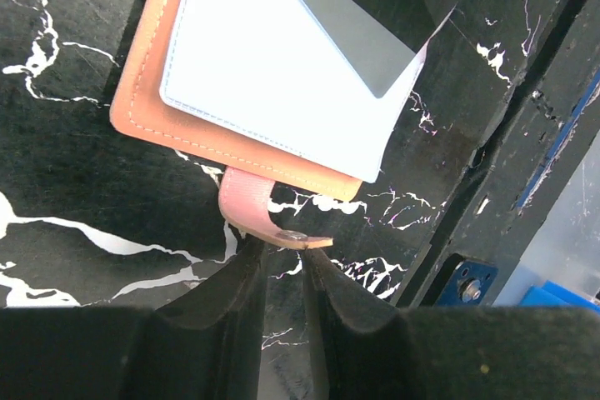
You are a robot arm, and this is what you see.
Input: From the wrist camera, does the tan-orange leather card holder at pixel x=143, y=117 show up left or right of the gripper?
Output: Left
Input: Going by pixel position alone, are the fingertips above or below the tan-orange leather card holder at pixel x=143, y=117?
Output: Below
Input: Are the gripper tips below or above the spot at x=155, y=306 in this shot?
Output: Above
